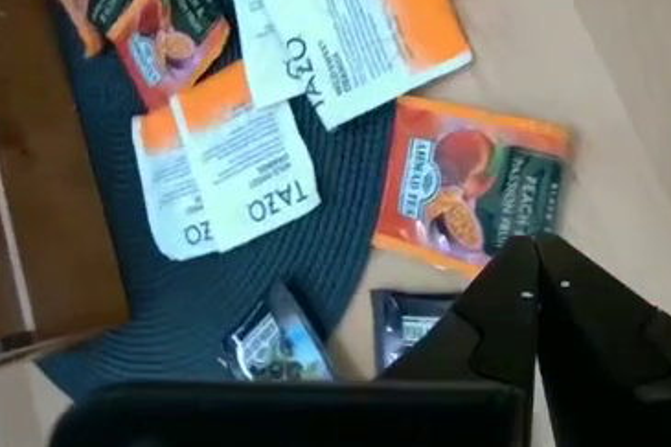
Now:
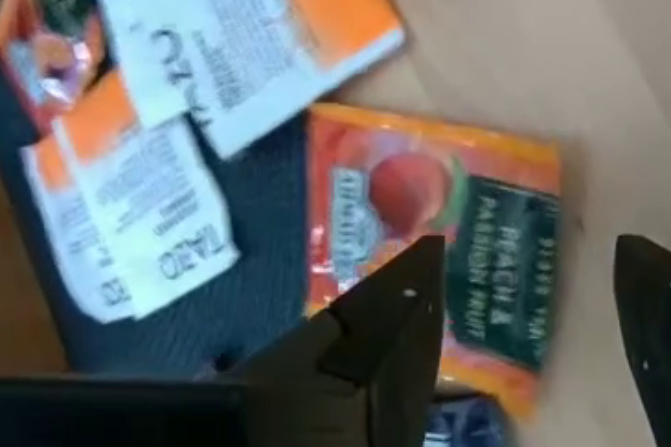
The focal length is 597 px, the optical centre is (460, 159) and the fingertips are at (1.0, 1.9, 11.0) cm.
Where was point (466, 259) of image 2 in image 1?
[502, 198]
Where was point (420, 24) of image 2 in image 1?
[480, 50]
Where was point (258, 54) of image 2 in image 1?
[366, 60]
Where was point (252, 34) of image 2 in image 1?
[364, 46]
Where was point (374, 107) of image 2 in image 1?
[442, 100]
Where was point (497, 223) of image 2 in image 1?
[523, 174]
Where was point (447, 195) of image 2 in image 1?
[491, 157]
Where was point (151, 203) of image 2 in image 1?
[250, 162]
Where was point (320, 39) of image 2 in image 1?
[415, 54]
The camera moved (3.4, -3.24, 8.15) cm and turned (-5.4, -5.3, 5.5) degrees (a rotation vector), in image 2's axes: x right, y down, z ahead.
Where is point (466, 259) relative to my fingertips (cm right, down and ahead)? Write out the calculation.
Match in image 1: (502, 198)
Lens distortion: small
Corrected for the turn = (502, 198) rotated by (5.4, 5.3, -5.5) degrees = (559, 135)
Disparity in y = 135 - 259 = -124 px
Pixels from centre = 135 - 159 = -24 px
Depth = (focal length * move down - pixels from centre * move ahead) / disparity = (597 * (-3.24) - (-24) * 8.15) / (-124) = (-1934.28 - (-195.6)) / (-124) = -1738.68 / (-124) = 14.0 cm
Right of the camera = (x - centre x) * depth / focal length = (466 - 460) * 14.0 / 597 = 0.1 cm
Down from the camera = (y - centre y) * depth / focal length = (259 - 159) * 14.0 / 597 = 2.3 cm
Offset = (right, down, depth) - fingertips = (0.1, 2.3, 14.0) - (1.0, 1.9, 11.0) = (-0.9, 0.4, 3.0) cm
Would closing now pinch that exact spot? no
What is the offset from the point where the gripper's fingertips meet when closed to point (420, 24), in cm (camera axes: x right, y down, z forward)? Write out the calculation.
Match in image 1: (480, 50)
Lens distortion: small
Corrected for the turn = (480, 50) rotated by (5.4, 5.3, -5.5) degrees = (523, -14)
Disparity in x = 523 - 420 = 103 px
Pixels from centre = 523 - 460 = 63 px
Depth = (focal length * move right - pixels from centre * move ahead) / disparity = (597 * 3.4 - 63 * 8.15) / 103 = (2029.8 - 513.45) / 103 = 1516.35 / 103 = 14.7 cm
Right of the camera = (x - centre x) * depth / focal length = (420 - 460) * 14.7 / 597 = -1.0 cm
Down from the camera = (y - centre y) * depth / focal length = (24 - 159) * 14.7 / 597 = -3.3 cm
Offset = (right, down, depth) - fingertips = (-1.0, -3.3, 14.7) - (1.0, 1.9, 11.0) = (-2.0, -5.2, 3.7) cm
Would closing now pinch that exact spot? no
